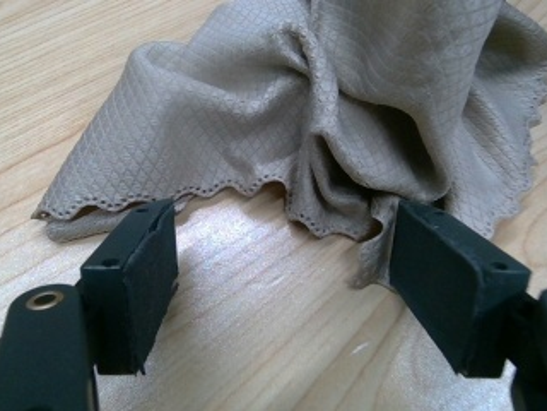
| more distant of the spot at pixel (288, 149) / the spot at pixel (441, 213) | spot at pixel (288, 149) |
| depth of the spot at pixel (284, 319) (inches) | 4.0 |
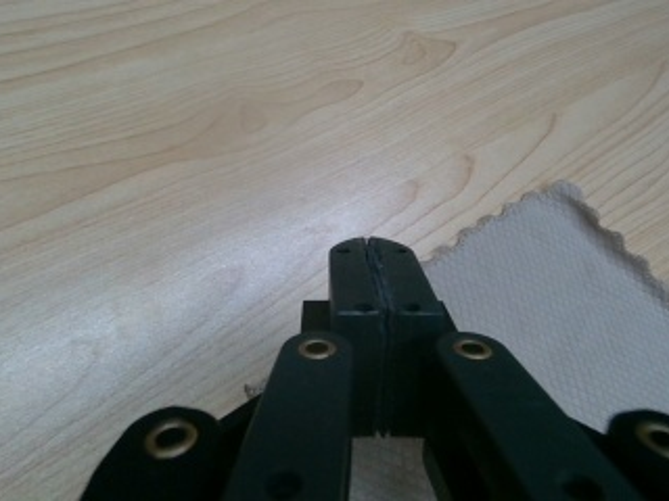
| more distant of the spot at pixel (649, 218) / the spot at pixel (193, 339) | spot at pixel (649, 218) |
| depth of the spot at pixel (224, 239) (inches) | 6.4 |
